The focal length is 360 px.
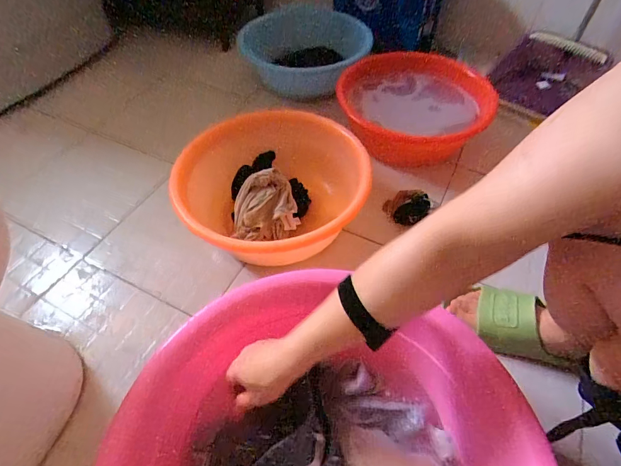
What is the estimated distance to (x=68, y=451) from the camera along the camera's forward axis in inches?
20.43

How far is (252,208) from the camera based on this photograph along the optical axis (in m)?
0.674

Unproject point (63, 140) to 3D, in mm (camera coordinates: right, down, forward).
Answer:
(-662, -247, 963)

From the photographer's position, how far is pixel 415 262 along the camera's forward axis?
356 mm

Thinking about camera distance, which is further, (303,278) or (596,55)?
(596,55)

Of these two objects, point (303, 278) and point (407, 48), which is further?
point (407, 48)

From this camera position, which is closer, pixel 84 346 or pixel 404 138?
pixel 84 346

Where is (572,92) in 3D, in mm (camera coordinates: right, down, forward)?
(777, -418, 1067)

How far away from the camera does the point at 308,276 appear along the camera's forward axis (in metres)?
0.499

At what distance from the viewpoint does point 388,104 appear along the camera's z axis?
0.989 metres

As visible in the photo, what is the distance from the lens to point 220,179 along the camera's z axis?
34.75 inches

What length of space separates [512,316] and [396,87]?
66.2 cm

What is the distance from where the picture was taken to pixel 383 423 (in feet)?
1.625

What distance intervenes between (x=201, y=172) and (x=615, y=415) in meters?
0.844

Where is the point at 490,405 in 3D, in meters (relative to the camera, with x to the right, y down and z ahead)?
(0.214, 0.205, 0.427)

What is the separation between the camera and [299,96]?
3.366 ft

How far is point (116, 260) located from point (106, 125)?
1.462 ft

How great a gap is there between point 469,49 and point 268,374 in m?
1.096

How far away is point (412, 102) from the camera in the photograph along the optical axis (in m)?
1.022

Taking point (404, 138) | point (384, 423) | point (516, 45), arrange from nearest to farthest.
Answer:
point (384, 423), point (404, 138), point (516, 45)

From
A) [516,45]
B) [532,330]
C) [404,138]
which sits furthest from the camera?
[516,45]

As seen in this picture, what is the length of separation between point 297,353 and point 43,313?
20.89 inches

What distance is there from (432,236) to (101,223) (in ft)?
2.295
